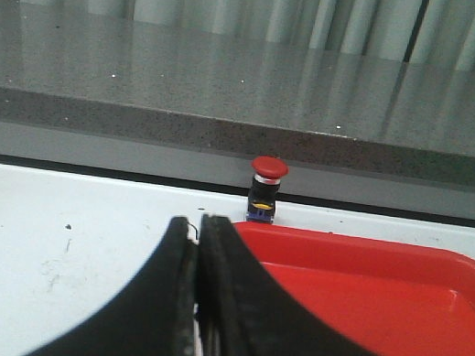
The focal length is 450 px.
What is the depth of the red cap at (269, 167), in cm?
45.0
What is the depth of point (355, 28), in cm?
109.8
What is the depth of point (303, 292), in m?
0.401
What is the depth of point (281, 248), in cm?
42.9
